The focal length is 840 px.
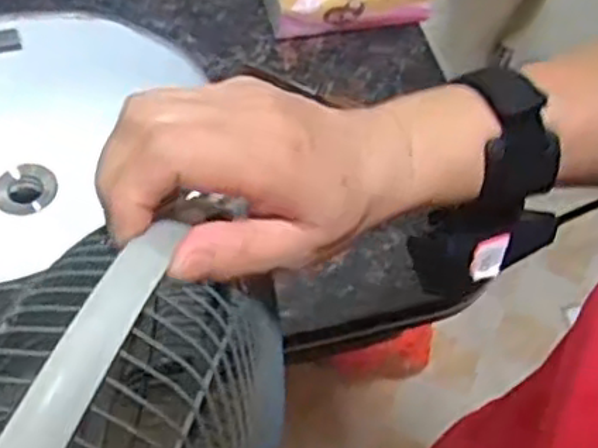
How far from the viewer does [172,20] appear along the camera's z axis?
788 millimetres

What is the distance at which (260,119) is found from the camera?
301 millimetres

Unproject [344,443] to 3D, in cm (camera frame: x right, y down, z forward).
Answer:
(8.6, 41.1, 159.0)

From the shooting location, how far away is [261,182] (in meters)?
0.29

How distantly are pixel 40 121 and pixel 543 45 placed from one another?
81.0 cm

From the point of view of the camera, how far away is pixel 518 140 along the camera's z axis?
1.182 ft

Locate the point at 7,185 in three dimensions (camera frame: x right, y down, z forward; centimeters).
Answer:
(-29.8, -4.0, 86.2)

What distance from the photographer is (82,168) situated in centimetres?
89.8

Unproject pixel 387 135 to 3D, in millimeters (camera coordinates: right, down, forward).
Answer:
(35, -36, 340)

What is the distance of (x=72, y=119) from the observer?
87.5 cm

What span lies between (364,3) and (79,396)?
1.964ft

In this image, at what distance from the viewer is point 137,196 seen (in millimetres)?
281

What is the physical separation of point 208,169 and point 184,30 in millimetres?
534

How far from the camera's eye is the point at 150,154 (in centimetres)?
27.8

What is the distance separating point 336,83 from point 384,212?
44.7 centimetres

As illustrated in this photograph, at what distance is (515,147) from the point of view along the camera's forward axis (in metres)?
0.36
